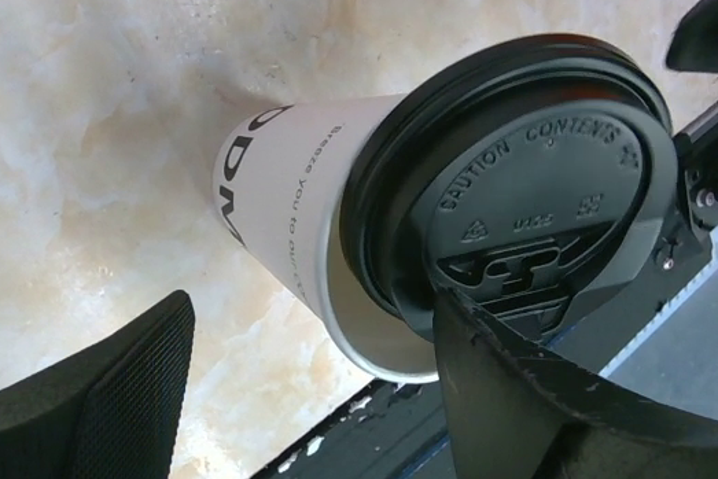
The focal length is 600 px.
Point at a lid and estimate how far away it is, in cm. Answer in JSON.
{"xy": [511, 188], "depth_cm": 13.7}
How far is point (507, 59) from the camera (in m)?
0.127
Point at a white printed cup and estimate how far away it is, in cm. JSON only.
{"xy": [288, 151], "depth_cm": 18.0}
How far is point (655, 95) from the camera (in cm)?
14.1
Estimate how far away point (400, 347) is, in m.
0.164
